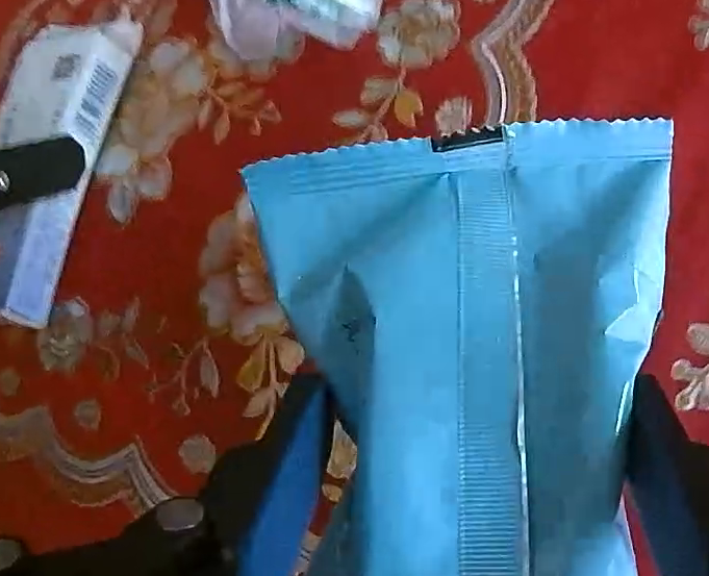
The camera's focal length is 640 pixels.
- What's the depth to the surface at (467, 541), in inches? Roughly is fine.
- 4 inches
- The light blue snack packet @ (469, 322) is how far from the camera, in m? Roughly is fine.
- 0.11 metres
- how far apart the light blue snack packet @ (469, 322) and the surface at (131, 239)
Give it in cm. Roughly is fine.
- 13 centimetres
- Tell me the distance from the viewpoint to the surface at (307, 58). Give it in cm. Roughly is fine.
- 20 centimetres
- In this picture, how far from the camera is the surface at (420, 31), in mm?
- 188 millimetres
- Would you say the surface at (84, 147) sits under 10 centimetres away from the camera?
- Nope
